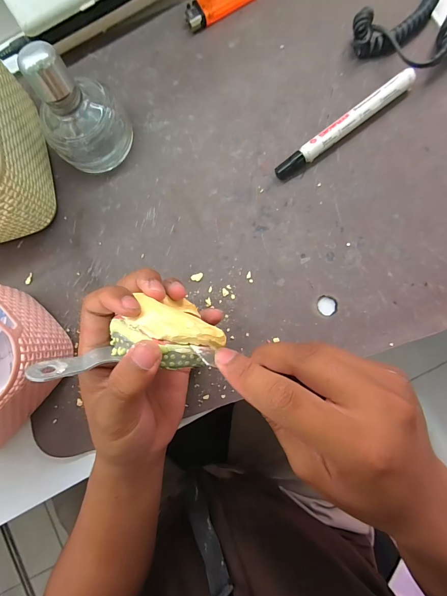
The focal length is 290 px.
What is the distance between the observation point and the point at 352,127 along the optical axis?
26.5cm

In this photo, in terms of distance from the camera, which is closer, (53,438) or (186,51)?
(53,438)

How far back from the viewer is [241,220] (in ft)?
0.916

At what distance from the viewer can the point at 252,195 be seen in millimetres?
280

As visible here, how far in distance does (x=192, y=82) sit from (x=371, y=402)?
1.069 ft

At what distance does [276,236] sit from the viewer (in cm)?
27.4

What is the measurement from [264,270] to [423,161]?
17.3cm

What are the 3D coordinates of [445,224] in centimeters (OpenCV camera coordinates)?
(19.7, -6.5, 26.0)

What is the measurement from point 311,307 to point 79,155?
0.847ft

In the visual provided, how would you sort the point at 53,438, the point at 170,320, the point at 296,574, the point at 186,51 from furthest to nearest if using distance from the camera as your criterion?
the point at 186,51, the point at 53,438, the point at 296,574, the point at 170,320

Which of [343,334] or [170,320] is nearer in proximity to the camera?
[170,320]

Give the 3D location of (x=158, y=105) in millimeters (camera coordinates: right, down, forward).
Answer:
(-66, -195, 297)

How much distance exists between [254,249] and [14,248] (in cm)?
24.2

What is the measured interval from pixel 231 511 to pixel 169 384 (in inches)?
7.48

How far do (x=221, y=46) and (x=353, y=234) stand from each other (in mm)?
231

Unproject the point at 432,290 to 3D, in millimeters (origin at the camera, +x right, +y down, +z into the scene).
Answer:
(183, -6, 256)

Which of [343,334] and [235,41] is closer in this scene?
[343,334]

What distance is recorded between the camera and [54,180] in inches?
11.78

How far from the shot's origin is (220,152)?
0.287m

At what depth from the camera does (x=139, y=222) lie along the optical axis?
288 millimetres

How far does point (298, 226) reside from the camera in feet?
0.896

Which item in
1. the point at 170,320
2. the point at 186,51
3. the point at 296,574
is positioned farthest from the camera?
the point at 186,51

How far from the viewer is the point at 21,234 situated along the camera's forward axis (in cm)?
27.9
